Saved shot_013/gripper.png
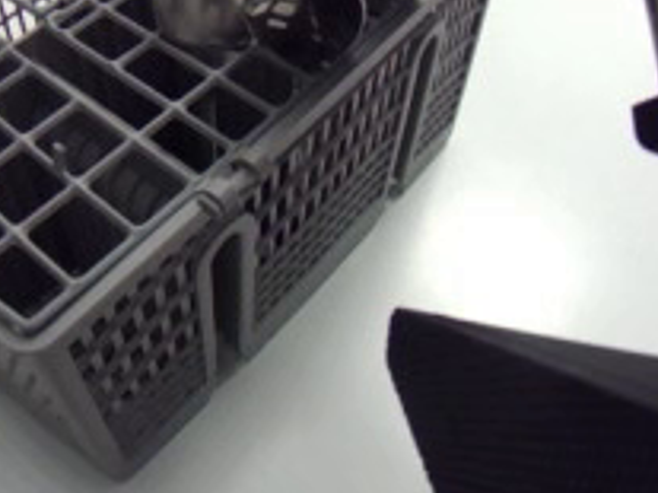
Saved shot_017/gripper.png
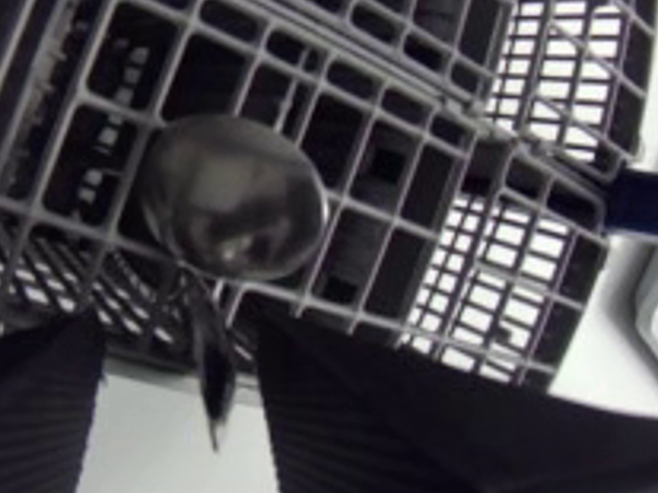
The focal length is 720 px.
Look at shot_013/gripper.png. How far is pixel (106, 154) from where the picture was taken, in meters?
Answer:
It's about 0.159 m away.
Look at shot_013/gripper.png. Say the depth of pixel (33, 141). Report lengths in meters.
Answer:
I'd say 0.150 m.
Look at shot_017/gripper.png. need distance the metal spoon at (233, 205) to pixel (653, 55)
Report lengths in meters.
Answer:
Around 0.152 m.
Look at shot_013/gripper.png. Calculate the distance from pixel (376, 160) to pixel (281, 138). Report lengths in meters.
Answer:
Straight line: 0.083 m.
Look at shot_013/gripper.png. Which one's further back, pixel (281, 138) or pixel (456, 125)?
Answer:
The farther one is pixel (456, 125).
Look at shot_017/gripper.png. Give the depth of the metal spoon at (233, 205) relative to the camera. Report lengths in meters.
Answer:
The camera is 0.111 m from the metal spoon at (233, 205).
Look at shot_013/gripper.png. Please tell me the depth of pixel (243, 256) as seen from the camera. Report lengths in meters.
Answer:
That's 0.181 m.
